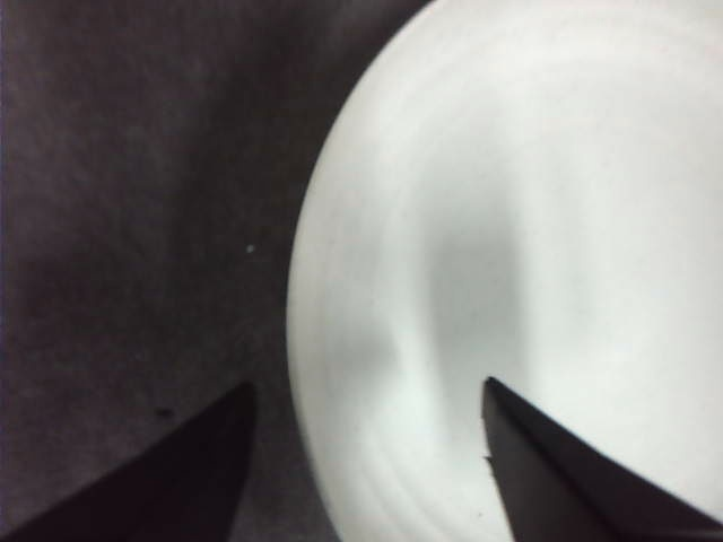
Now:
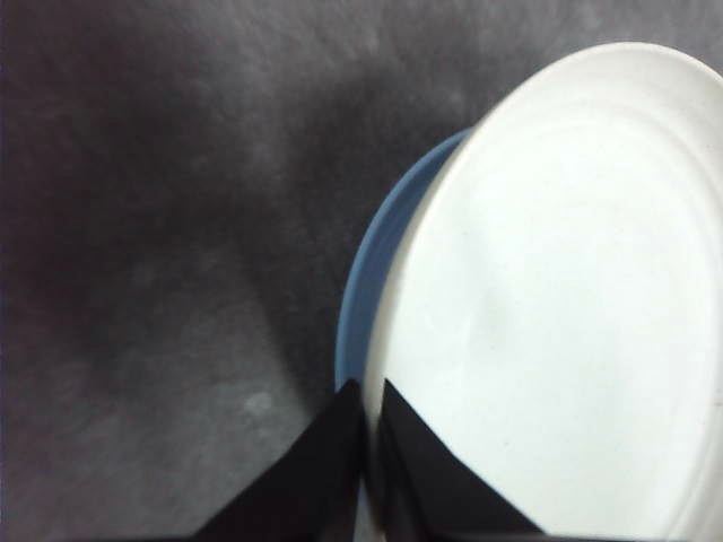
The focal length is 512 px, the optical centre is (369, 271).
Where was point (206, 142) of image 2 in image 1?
out of view
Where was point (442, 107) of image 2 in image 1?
out of view
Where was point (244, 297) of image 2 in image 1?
out of view
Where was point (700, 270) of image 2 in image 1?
out of view
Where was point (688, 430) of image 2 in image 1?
out of view
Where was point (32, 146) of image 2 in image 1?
out of view
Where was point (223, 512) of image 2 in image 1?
on the gripper
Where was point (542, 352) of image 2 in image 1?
out of view
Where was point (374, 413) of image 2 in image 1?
on the gripper
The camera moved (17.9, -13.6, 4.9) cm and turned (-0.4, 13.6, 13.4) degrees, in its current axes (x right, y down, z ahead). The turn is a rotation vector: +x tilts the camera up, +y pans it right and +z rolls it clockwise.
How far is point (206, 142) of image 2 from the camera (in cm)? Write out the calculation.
Match in image 1: out of view, so can't triangulate
Depth ~ 18.4 cm
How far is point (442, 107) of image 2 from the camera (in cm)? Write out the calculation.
Match in image 1: out of view, so can't triangulate
Depth ~ 23.0 cm
